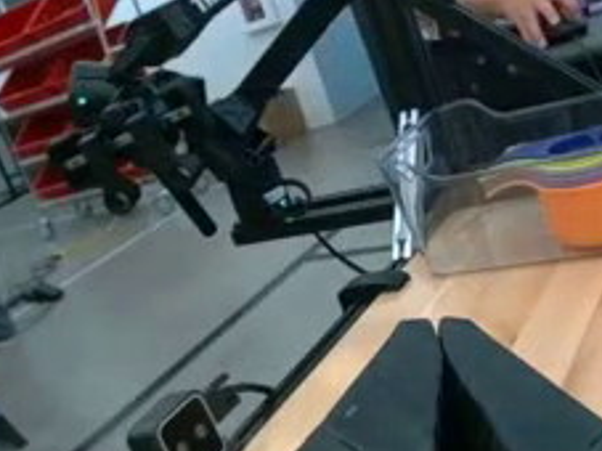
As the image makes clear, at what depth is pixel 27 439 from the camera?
9.301ft

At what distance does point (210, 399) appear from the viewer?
0.553m

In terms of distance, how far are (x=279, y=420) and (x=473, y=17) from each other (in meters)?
0.411

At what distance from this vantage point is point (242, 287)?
11.573 ft

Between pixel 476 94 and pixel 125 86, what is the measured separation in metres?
0.383

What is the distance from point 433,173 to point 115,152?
37.2cm

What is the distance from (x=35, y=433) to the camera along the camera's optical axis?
112.42 inches

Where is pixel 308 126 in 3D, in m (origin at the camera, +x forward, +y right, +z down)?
(5.111, 0.055, -0.588)

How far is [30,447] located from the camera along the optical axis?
109.47 inches

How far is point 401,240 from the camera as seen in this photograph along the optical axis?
79.2cm

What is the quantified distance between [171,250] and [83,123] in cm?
355.8

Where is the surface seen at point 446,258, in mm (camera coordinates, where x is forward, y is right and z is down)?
(724, 123, 28)

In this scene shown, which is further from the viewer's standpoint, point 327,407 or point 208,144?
point 208,144

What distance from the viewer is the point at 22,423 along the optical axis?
116.85 inches

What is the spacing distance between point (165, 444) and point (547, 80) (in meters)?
0.476

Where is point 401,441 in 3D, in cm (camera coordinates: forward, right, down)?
(7.3, 0.9, 1.8)

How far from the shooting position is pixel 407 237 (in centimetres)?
79.0

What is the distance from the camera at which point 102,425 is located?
2733 mm

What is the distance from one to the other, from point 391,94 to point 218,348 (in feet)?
7.340
